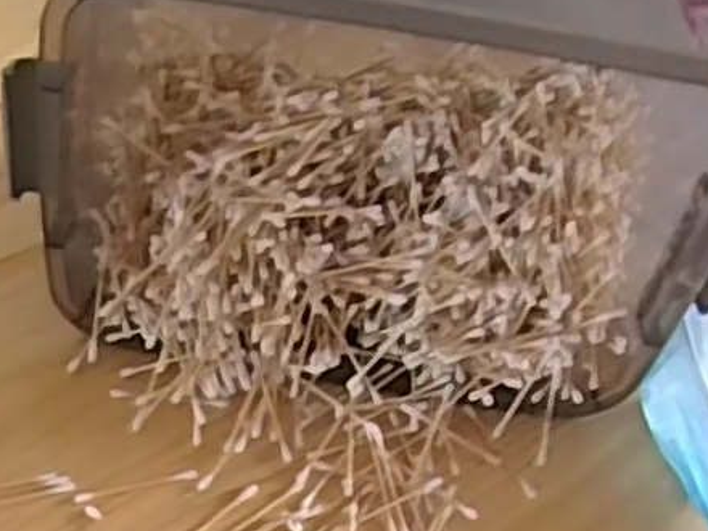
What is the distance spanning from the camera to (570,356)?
66.3 cm

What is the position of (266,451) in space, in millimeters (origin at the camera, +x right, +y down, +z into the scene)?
(-52, 110, 644)

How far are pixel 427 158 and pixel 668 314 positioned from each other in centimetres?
16.7

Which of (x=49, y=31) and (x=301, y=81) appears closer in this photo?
(x=49, y=31)

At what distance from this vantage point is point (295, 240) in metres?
0.663

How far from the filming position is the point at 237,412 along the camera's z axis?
0.650 meters

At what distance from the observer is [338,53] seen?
2.310ft

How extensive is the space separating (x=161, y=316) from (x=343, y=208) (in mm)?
126

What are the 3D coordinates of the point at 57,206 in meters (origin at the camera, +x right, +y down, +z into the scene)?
(-0.170, -0.034, 0.621)

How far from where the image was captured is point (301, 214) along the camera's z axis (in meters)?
0.646

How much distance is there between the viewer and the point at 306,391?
0.668 meters

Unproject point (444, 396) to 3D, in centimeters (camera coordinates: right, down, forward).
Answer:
(5.5, 8.0, 67.2)

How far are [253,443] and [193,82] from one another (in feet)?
0.754

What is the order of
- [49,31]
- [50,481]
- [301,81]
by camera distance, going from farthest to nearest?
1. [301,81]
2. [50,481]
3. [49,31]

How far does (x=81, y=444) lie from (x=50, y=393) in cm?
3.8

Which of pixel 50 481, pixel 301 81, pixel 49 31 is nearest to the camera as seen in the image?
pixel 49 31

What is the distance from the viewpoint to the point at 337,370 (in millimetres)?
672

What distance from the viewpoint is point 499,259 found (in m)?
0.640

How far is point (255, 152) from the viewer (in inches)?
25.57

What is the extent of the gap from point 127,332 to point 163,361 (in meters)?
0.032

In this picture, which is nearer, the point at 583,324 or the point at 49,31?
the point at 49,31

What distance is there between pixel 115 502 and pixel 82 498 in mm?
18

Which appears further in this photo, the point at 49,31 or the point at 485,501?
the point at 485,501
